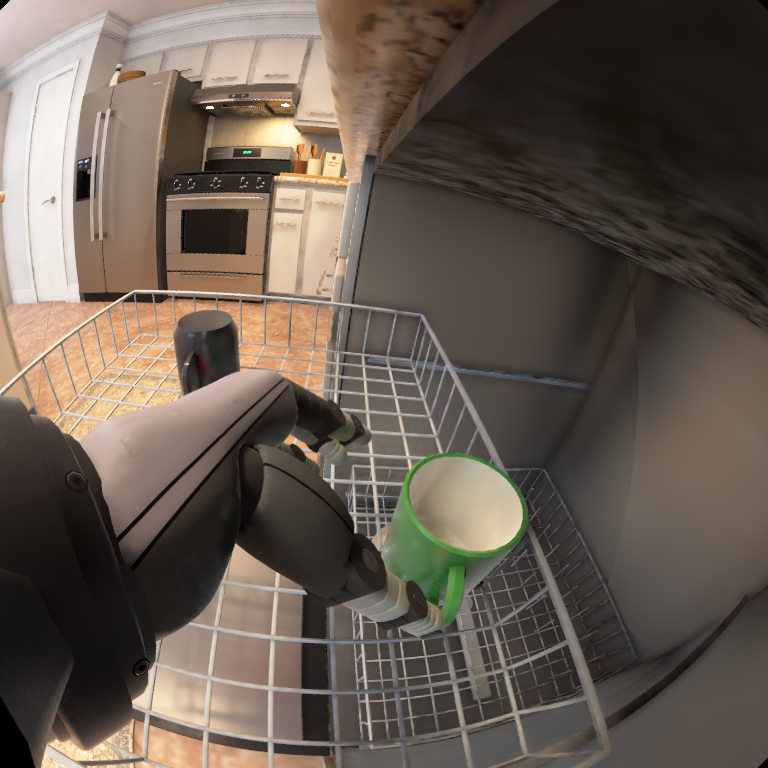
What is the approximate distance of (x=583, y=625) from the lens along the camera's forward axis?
46.3 centimetres

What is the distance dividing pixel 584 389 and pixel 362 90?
2.322 ft

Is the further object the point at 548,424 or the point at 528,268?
the point at 548,424

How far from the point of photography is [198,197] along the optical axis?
5.156 ft

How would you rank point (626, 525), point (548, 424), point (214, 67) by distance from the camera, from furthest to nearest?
point (214, 67), point (548, 424), point (626, 525)

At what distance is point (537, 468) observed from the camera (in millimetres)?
739

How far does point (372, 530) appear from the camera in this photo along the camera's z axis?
708 mm

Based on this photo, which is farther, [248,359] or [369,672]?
[248,359]

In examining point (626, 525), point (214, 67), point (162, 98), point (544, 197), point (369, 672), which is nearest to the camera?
point (544, 197)

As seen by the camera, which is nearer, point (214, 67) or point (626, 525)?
point (626, 525)

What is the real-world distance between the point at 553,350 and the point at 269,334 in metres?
1.571

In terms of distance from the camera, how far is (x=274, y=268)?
2016mm

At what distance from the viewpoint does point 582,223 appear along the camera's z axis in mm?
297

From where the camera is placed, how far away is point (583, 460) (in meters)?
0.623

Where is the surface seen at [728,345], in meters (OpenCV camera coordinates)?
(0.534, -0.060, 0.292)

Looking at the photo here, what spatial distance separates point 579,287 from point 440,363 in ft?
0.993

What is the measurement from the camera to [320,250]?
1988 millimetres

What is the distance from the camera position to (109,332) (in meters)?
1.472

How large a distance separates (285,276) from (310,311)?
0.998 ft

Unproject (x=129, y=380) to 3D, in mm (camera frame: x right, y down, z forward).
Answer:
(-1155, -16, 1150)

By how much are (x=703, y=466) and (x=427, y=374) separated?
1.711ft

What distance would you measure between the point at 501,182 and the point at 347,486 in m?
0.667

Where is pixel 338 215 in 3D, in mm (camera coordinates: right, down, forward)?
(-293, -1085, 1874)
